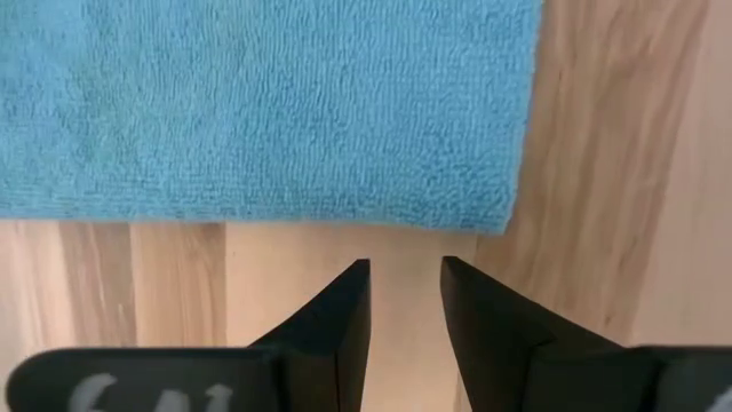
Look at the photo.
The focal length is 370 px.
**Question:** Give me the range from the camera to the spot at x=124, y=358. Report lengths in cm. Number only.
**Answer:** 3.5

**Question:** I'd like the distance from the camera to the spot at x=384, y=200. Report lengths in cm. Number only.
**Answer:** 10.5

**Question:** Find the depth of the spot at x=558, y=242. Report lengths in cm. Number only.
**Answer:** 10.5

**Question:** What's the distance between the spot at x=558, y=242 and the spot at x=384, y=200? Report lengths in cm. Number only.
**Answer:** 5.1

**Question:** What's the 3D distance the spot at x=124, y=358 to the spot at x=291, y=216? Report lengths in cm. Number only.
**Answer:** 7.8

**Question:** which one is more distant the spot at x=189, y=127 or the spot at x=146, y=288
**Answer:** spot at x=146, y=288

**Question:** Tell me if the spot at x=538, y=37 is nearer to the camera than 20 cm.
**Answer:** Yes

**Question:** Camera-to-spot at x=291, y=216 range? Report lengths in cm. Number only.
**Answer:** 11.2

